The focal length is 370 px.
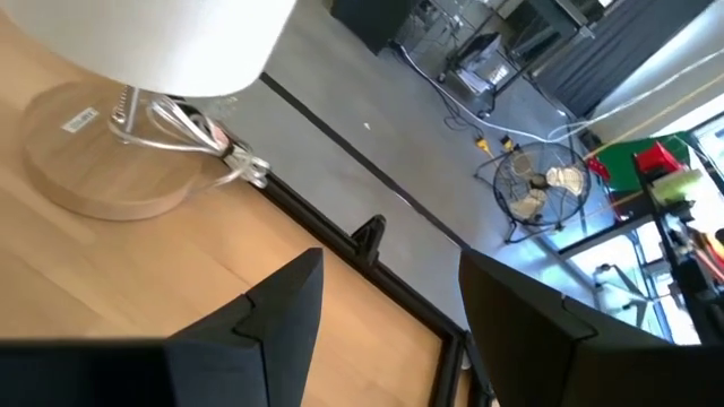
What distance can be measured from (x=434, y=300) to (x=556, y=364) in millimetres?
1777

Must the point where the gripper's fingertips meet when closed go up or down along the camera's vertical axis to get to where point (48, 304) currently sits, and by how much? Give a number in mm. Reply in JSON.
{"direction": "down", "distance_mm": 58}

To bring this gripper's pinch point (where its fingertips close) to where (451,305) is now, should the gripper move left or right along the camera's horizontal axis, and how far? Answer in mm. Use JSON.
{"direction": "right", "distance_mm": 441}

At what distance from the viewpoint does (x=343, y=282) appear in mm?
431

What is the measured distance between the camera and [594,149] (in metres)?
4.33

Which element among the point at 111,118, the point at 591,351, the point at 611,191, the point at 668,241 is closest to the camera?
the point at 591,351

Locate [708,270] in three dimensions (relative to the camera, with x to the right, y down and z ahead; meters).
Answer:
(1.460, 0.292, 1.525)

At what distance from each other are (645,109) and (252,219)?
16.663 ft

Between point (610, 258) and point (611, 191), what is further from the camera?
point (611, 191)

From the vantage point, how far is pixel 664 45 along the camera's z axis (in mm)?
4256

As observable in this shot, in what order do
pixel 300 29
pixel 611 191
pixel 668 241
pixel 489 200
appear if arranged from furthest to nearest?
pixel 611 191, pixel 489 200, pixel 300 29, pixel 668 241

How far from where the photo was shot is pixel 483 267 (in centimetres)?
9.1

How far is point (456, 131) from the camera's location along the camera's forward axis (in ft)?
9.17

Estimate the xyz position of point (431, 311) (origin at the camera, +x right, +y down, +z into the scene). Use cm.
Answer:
(9.1, 14.0, 46.5)

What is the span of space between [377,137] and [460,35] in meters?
1.65

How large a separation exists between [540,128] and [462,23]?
1521 millimetres

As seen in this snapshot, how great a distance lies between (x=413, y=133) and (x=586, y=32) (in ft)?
4.53

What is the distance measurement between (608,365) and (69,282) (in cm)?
35.1

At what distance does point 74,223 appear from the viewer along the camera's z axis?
305mm

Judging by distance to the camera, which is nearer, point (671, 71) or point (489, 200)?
point (489, 200)

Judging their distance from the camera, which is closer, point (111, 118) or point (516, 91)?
point (111, 118)

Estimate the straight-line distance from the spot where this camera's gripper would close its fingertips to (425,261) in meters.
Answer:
1.79

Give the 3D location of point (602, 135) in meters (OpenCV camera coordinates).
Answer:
(2.950, -0.803, 4.431)

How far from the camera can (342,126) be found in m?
2.03

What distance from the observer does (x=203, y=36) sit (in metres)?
0.19

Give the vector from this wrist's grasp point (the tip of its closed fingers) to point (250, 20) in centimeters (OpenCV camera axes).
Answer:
(-7.2, -11.9, 9.5)

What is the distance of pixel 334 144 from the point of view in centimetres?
190.8
